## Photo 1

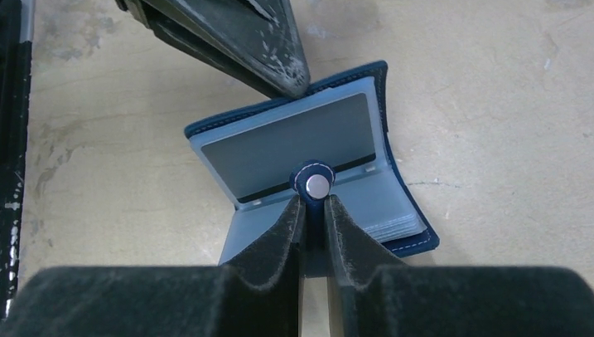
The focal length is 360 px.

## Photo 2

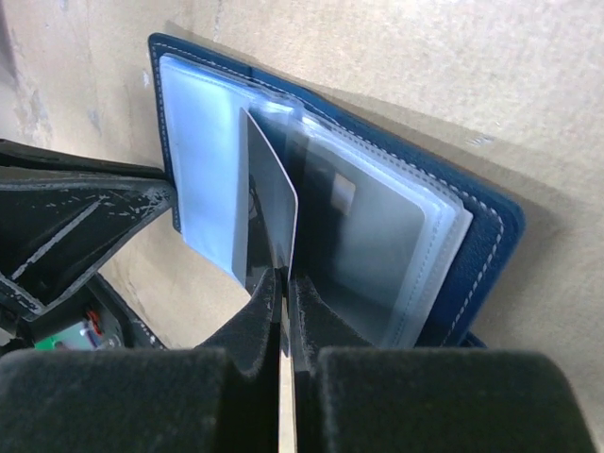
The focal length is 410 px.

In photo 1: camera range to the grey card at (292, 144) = 18.7 cm
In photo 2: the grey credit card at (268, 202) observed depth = 14.4 cm
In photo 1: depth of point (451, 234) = 19.3 cm
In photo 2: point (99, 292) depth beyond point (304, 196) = 25.5 cm
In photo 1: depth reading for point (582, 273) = 17.1 cm
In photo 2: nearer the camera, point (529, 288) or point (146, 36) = point (529, 288)
